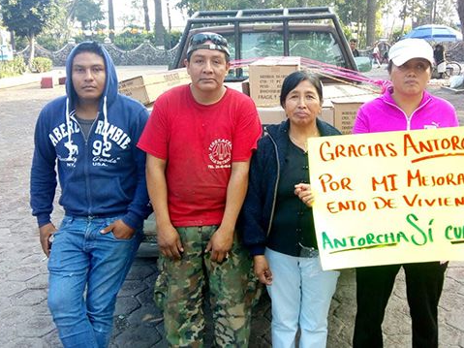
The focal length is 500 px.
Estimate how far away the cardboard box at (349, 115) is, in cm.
302.9
